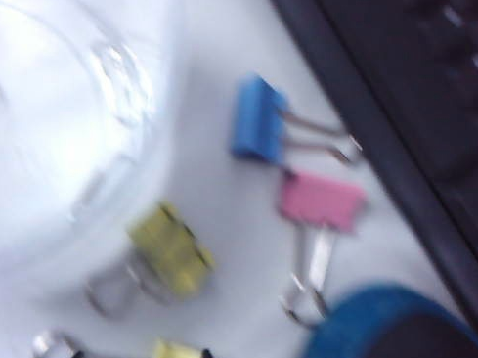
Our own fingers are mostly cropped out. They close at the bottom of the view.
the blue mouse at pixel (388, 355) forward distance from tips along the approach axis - 1.8 cm
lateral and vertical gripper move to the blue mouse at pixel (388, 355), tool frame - right: 6.2 cm, down: 2.1 cm
